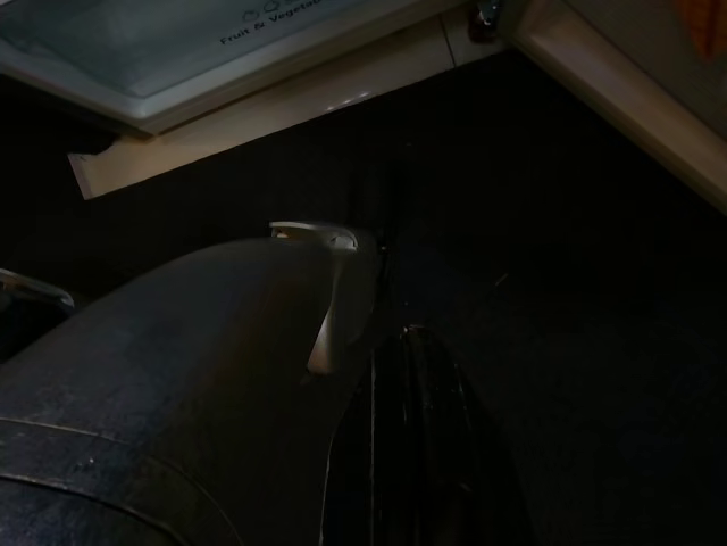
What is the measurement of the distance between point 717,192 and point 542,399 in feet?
1.09

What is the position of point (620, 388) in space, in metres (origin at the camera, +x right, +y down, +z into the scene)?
(0.351, 0.166, 0.620)

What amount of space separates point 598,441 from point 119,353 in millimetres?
675

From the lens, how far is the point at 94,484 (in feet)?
0.29

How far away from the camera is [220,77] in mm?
576

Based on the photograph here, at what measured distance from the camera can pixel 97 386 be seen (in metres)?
0.11

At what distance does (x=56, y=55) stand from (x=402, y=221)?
17.06 inches

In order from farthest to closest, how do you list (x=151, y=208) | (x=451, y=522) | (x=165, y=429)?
(x=151, y=208), (x=165, y=429), (x=451, y=522)

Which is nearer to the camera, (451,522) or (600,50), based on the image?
(451,522)

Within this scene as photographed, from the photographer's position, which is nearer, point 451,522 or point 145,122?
point 451,522

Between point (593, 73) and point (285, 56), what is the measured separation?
36.7cm

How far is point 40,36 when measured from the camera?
1.400 ft

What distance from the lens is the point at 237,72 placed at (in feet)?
1.87

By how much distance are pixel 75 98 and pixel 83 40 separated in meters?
0.07

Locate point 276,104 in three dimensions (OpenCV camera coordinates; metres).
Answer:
(-0.122, -0.231, 0.652)

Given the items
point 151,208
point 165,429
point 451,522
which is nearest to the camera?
point 451,522

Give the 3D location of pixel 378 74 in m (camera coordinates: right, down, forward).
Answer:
(0.023, -0.266, 0.635)

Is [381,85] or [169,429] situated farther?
[381,85]

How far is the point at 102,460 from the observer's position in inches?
3.64

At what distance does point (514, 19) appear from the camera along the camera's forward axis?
0.53 m

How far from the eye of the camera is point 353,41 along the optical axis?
59.9 cm

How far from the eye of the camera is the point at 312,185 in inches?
25.80

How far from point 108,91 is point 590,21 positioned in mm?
568
